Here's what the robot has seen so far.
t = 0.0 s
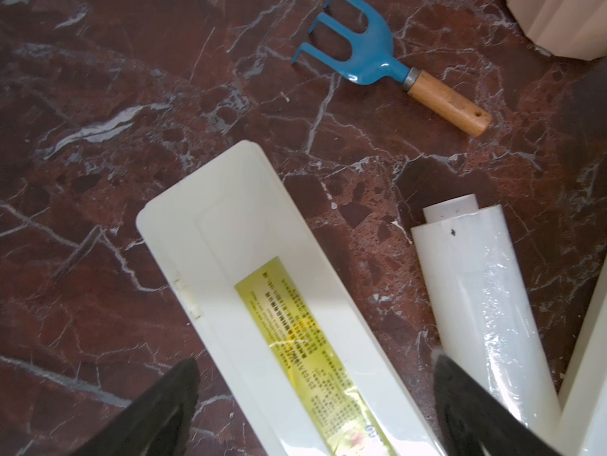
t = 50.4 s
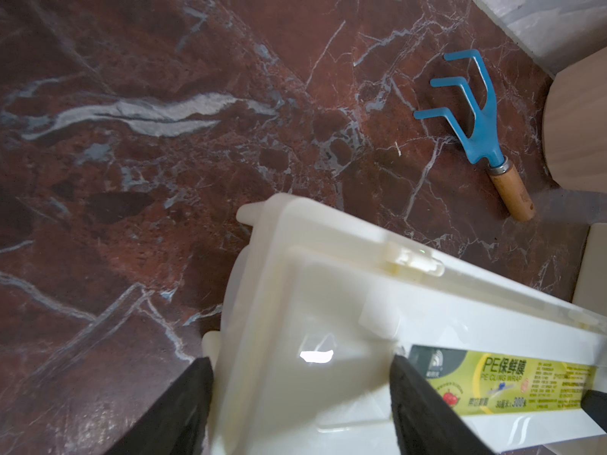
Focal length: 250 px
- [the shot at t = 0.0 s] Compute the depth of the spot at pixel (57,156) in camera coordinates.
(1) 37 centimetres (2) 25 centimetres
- (2) 25 centimetres
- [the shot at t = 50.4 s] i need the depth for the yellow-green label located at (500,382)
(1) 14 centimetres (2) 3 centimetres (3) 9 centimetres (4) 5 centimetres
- (1) 14 centimetres
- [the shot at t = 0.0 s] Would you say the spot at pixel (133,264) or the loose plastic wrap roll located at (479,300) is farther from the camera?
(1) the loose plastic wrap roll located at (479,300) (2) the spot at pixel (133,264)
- (2) the spot at pixel (133,264)
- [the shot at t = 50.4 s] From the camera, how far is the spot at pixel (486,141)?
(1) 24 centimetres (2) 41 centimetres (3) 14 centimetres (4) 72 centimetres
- (1) 24 centimetres
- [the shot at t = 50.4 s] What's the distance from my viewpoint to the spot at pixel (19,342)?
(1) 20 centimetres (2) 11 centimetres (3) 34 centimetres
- (2) 11 centimetres
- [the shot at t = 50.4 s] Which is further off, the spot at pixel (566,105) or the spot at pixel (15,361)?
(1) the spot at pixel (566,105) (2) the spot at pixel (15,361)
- (1) the spot at pixel (566,105)
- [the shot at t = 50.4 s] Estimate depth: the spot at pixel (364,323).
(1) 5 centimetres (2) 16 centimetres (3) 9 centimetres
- (3) 9 centimetres
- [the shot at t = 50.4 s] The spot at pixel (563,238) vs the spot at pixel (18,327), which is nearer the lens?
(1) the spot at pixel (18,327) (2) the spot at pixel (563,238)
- (1) the spot at pixel (18,327)
